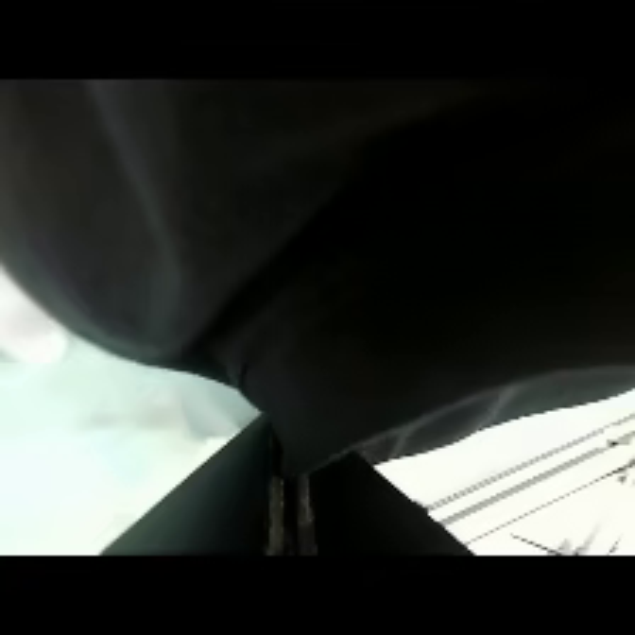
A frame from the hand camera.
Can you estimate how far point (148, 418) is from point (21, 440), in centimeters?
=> Approximately 2.7 cm.
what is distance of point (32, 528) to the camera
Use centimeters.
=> Approximately 16.4 cm.
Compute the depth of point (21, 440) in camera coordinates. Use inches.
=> Approximately 5.6 in.
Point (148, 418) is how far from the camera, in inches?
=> Approximately 6.1 in.
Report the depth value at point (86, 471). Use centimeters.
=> Approximately 15.8 cm.
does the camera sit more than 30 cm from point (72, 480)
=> No.
